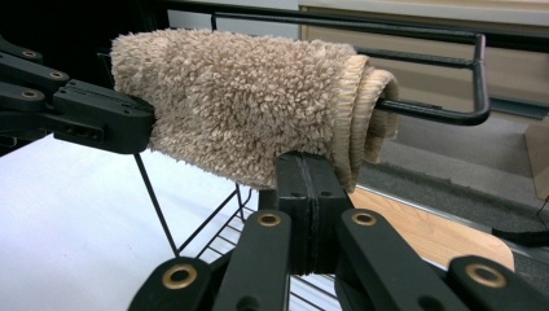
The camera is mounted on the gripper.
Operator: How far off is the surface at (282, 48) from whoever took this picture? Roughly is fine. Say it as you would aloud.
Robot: Five inches
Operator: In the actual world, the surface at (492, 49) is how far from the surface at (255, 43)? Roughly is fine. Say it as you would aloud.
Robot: Forty-nine inches
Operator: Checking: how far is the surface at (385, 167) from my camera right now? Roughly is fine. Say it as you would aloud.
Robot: Fifty-five inches
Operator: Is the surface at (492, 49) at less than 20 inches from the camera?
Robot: No
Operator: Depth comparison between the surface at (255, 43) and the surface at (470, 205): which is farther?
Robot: The surface at (470, 205)
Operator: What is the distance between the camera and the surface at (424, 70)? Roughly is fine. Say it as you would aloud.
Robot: Forty-seven inches
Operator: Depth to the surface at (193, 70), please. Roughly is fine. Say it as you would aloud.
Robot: Five inches
